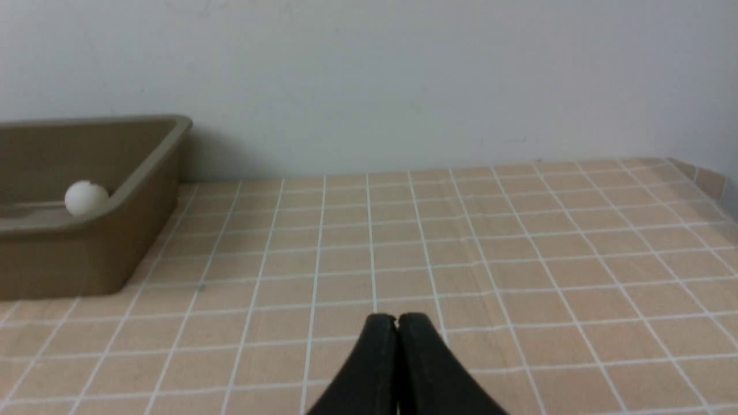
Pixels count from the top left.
Prompt: Work out how far the point at (465,211) is from the camera's viewpoint. I need it in centimetres. Just the number.
Response: 51.9

Prompt: At what distance from the camera does the box at (86,253) appear in centimetres? Just the number.
Response: 39.0

Prompt: The point at (693,306) vs the point at (18,72): is the first one nearer the camera?
Response: Yes

Prompt: Please tell me the depth of the point at (50,230) as seen from the camera. I need it in centimetres. Just the number.
Response: 35.4

Prompt: farther from camera: the point at (181,323) or the point at (415,121)?
Response: point at (415,121)

Prompt: How far is the point at (690,172) from where the picture was taken in centimetres? Just the number.
Response: 59.8

Prompt: how far away is the point at (181,323) from the point at (690,172)
I need it in centimetres. Just the number.
Response: 55.7

Prompt: how far apart the point at (465,211) and the box at (86,253)
I need it in centimetres. Just the number.
Response: 33.0

